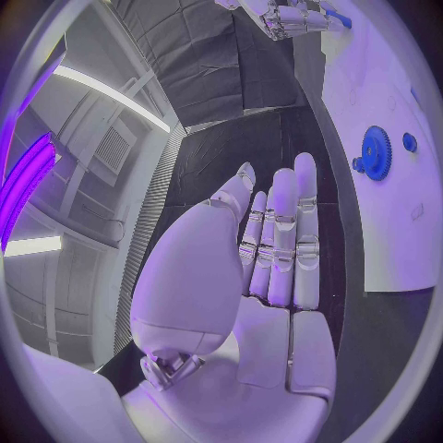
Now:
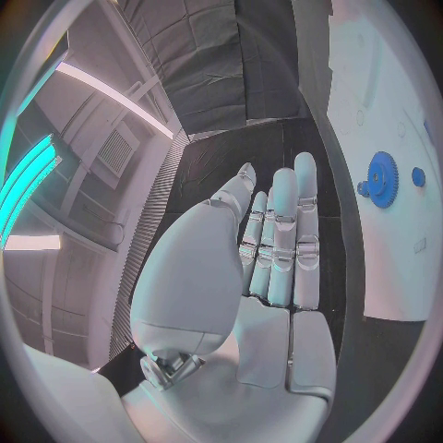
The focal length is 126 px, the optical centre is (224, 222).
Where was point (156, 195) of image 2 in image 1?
[155, 189]
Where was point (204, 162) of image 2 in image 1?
[202, 154]
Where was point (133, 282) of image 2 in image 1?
[135, 277]
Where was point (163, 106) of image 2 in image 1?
[159, 101]
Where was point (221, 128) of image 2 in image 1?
[218, 119]
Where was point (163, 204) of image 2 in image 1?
[162, 198]
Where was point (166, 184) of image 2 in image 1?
[165, 177]
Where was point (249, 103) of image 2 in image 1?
[246, 93]
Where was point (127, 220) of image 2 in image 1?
[127, 216]
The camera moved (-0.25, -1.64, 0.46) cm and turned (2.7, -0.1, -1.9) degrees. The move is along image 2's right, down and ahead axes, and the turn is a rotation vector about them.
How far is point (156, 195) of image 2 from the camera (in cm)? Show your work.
Same point in image 1: (155, 189)
Lens distortion: too large to triangulate
Depth by eye ≈ 128.3 cm
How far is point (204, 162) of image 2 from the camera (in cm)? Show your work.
Same point in image 1: (202, 154)
Lens distortion: too large to triangulate
Depth by eye ≈ 113.0 cm
